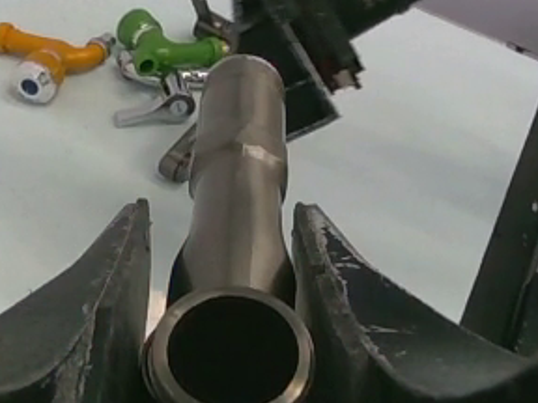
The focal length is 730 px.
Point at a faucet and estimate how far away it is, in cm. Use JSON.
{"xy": [228, 241], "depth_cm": 12.0}
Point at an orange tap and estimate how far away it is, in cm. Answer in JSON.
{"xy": [43, 53], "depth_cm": 60.9}
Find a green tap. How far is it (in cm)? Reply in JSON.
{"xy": [159, 43], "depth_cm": 64.0}
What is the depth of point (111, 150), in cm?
58.8
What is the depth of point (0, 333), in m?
0.084
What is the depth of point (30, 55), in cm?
60.3
